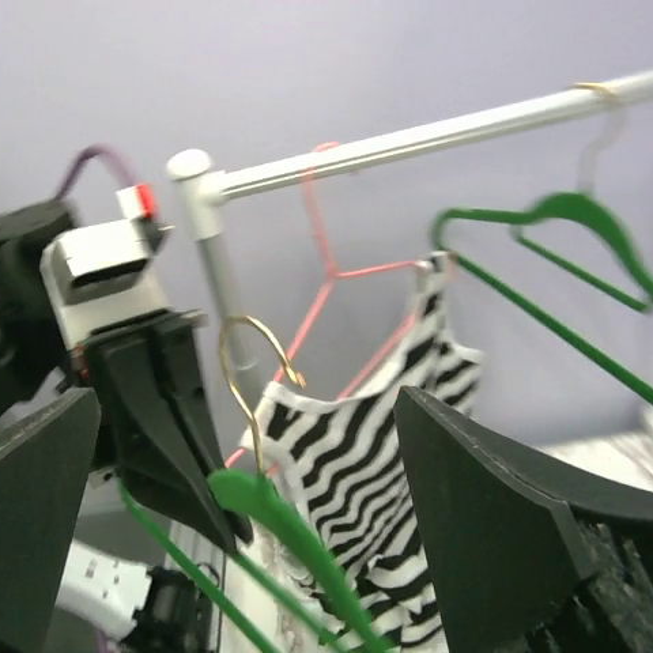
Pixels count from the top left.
Prompt: If the white rack located at (206, 187) is the target, which direction of camera turn would worsen the aim, right or left?
Response: right

Prompt: Tapping the white rack located at (206, 187) on its right edge sends it which way, toward the centre or away from the centre of the image?
Response: away from the centre

